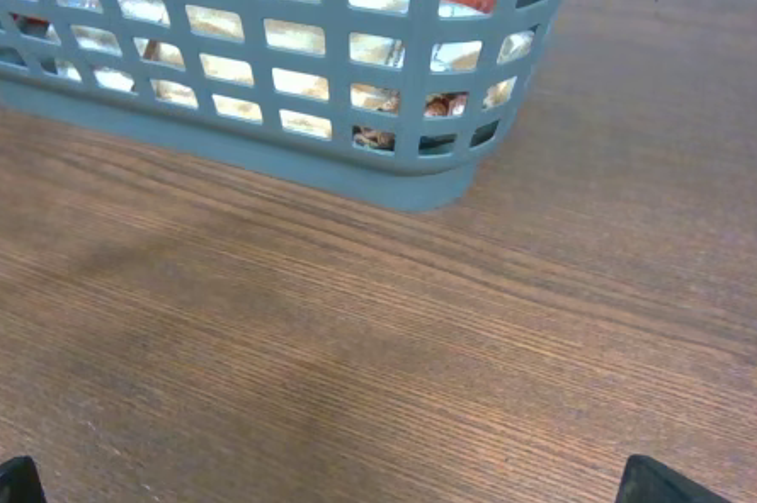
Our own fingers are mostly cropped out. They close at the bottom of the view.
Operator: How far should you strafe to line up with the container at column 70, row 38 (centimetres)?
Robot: left by 13.5 cm
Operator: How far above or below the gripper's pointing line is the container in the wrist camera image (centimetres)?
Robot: up by 6.9 cm
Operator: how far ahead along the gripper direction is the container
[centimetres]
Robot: about 22.9 cm
